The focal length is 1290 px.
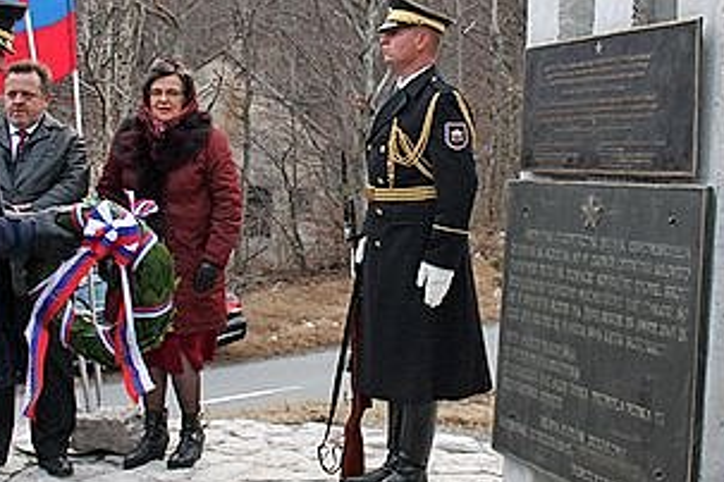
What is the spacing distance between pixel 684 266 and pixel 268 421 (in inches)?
178

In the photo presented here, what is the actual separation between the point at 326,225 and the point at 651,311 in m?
20.4

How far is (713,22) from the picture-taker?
3442 mm

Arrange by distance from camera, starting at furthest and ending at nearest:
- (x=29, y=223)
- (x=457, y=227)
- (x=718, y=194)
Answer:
(x=457, y=227) → (x=29, y=223) → (x=718, y=194)

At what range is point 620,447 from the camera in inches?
150

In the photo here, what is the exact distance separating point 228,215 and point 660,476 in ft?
9.95

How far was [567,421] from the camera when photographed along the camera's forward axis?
4.11m

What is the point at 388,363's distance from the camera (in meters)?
5.34

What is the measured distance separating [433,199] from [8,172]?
6.26 feet

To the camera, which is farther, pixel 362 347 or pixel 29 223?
pixel 362 347

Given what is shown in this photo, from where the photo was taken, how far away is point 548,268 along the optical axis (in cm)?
425

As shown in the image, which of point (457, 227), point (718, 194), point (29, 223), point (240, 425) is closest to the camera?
point (718, 194)

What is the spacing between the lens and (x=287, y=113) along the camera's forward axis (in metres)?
27.4

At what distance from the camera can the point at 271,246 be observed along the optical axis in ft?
83.6

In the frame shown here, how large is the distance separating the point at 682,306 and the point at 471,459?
3.05 m

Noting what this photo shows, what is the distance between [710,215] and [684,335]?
0.33 m

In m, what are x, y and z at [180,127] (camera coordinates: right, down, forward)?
(-0.86, -0.54, 6.11)

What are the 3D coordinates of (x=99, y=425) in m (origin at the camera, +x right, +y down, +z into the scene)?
(-1.29, 0.91, 6.44)

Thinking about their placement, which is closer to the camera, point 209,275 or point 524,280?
point 524,280

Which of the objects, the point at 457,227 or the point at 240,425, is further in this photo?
the point at 240,425

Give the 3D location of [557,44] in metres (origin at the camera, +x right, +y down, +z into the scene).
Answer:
(0.65, -0.65, 4.26)

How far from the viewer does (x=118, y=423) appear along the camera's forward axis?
642 cm

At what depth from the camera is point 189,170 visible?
6.12 m
